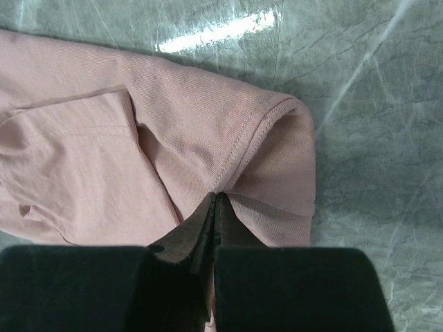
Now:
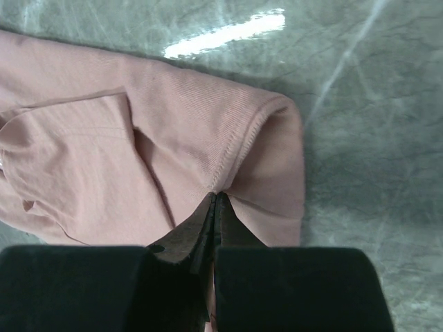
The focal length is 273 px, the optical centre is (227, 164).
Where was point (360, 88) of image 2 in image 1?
[379, 91]
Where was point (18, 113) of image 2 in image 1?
[12, 115]
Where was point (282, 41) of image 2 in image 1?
[298, 42]
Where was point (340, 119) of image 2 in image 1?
[356, 123]
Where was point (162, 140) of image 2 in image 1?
[167, 139]
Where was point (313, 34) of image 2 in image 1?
[331, 35]
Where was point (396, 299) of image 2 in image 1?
[407, 303]
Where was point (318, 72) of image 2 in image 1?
[335, 74]
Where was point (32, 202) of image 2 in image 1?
[28, 207]
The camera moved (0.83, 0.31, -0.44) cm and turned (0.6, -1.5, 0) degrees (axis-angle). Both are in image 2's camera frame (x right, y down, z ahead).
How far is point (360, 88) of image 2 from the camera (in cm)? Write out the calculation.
Same point in image 1: (379, 91)
Lens distortion: small
With the camera's turn undone = (379, 91) rotated by (-0.6, 1.5, 0) degrees = (388, 93)
Parallax in x = 388 − 360 = 28 px
Pixels from centre = 388 − 227 = 161 px
Depth = (focal length × move right − pixels from centre × move ahead) ÷ parallax = (273 × 0.83 − 161 × (-0.44)) ÷ 28 = (226.59 − (-70.84)) ÷ 28 = 297.43 ÷ 28 = 10.6 cm
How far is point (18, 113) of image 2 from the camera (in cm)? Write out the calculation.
Same point in image 1: (12, 115)
Lens distortion: small
With the camera's turn undone = (12, 115) rotated by (-0.6, 1.5, 0) degrees = (24, 119)
Parallax in x = 24 − 18 = 6 px, too small to triangulate
Depth by eye ≈ 22.5 cm
